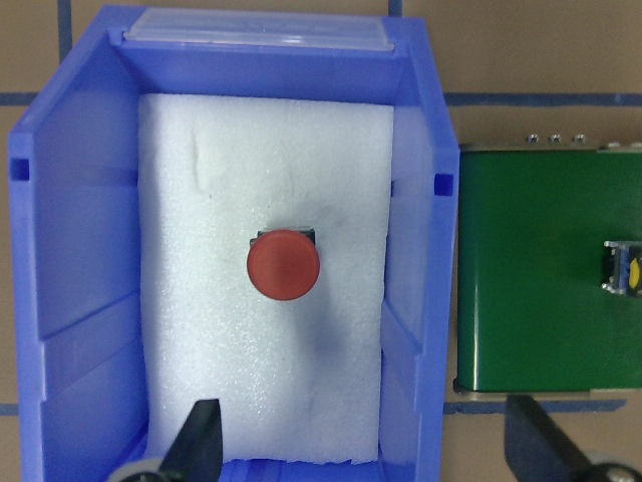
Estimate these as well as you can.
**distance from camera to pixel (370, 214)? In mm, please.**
314 mm

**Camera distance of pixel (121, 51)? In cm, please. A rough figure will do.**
27 cm

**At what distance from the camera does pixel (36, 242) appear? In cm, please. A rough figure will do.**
21 cm

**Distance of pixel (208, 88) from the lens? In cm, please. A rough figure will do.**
31 cm

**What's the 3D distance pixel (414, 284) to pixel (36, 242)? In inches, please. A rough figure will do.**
7 in

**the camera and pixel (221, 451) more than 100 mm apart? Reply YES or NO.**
YES

